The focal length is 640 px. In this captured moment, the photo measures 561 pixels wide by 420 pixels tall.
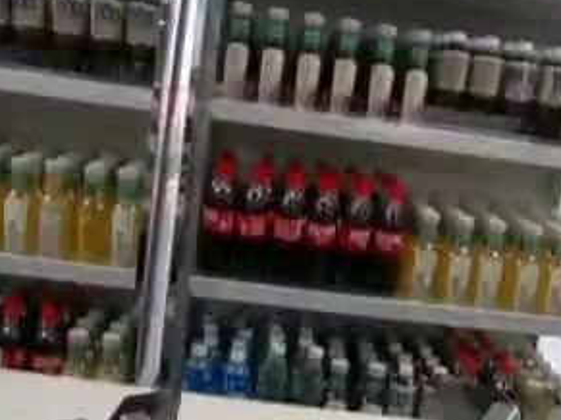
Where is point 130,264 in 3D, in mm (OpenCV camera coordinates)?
(-308, 114, 1314)

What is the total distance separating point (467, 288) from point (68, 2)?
100.3 centimetres

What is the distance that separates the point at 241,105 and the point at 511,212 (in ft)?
2.30

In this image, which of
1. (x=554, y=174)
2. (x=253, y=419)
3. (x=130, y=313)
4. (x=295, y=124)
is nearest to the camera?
(x=253, y=419)

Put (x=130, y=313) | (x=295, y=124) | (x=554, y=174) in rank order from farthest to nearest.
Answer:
1. (x=554, y=174)
2. (x=130, y=313)
3. (x=295, y=124)

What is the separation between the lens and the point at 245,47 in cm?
132.3

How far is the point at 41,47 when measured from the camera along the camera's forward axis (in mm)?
1338

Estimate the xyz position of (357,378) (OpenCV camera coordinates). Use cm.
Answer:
(17.2, 37.6, 139.4)

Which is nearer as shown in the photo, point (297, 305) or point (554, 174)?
point (297, 305)

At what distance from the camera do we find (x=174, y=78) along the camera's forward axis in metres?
1.18

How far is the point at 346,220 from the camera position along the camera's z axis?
134.2cm

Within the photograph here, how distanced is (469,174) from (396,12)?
44.5 centimetres

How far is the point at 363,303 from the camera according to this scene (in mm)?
1310

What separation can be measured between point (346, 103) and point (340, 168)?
286 millimetres

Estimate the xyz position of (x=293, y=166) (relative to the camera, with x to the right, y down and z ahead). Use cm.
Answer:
(3.2, -9.6, 147.4)

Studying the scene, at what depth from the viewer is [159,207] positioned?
1.19 metres

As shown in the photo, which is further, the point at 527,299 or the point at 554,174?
the point at 554,174

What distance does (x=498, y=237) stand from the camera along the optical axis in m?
1.33

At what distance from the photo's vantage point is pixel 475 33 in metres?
1.60

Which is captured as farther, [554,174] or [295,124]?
[554,174]

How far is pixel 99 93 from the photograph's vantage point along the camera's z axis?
1276 mm

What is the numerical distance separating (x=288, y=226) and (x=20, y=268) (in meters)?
0.55

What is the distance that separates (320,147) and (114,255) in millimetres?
579
